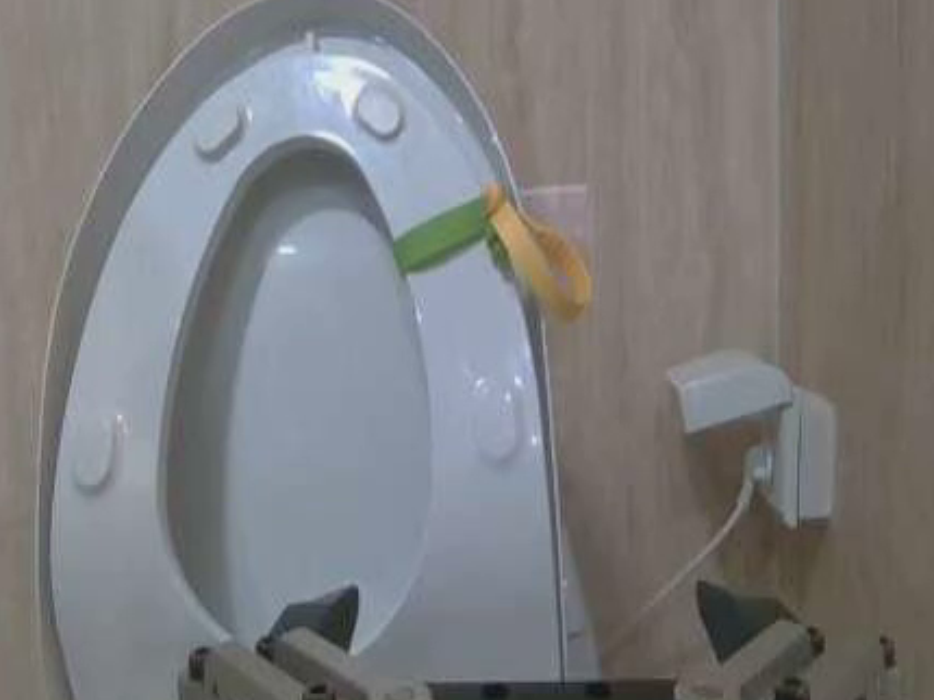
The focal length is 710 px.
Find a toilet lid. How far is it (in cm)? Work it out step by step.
Pixel: (287, 418)
Endpoints: (46, 389), (539, 350)
Size in the image = √((539 - 46)² + (389 - 350)²) = 495 px
True size ≈ 38.3 cm
Distance = focal length · true size / size in the image = 710 · 38.3 / 495 = 54.9 cm
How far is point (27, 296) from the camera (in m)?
0.88
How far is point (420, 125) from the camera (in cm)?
55.8
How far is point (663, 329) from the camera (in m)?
0.86
